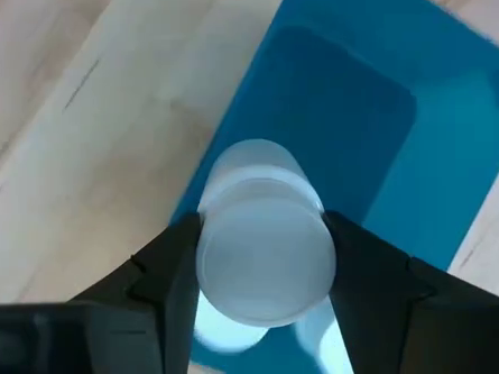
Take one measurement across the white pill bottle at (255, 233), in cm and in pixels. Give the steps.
Actual size ≈ 3.1 cm
Edges: (201, 233), (329, 233)
Size in the image = 329 - 201 = 128 px
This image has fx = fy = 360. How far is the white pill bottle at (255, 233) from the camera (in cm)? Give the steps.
Distance from the camera = focal length × actual size / size in the image = 360 × 3.1 / 128 = 8.7 cm
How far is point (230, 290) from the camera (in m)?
0.088
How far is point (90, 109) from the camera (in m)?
0.200
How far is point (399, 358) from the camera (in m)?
0.065
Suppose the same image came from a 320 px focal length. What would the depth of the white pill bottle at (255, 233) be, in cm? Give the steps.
Distance from the camera = focal length × actual size / size in the image = 320 × 3.1 / 128 = 7.8 cm
